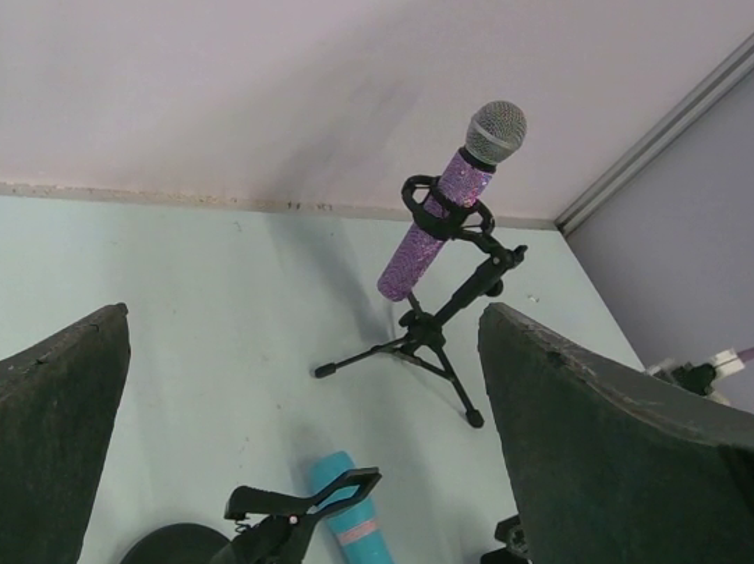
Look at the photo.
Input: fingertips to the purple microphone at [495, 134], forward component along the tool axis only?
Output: 33.1 cm
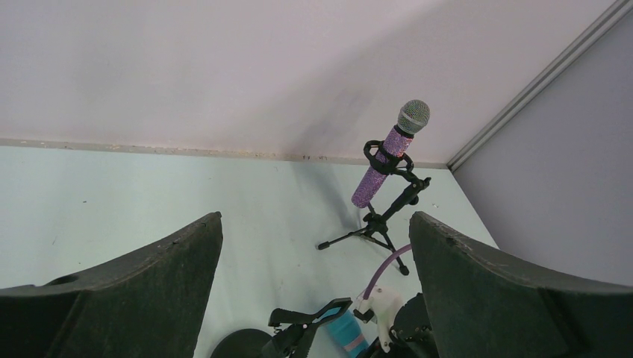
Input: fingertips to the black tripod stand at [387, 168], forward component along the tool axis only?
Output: 30.7 cm
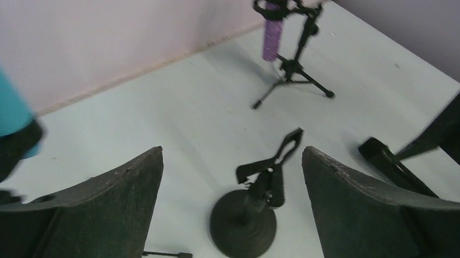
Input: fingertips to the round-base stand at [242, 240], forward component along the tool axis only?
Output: 2.2 cm
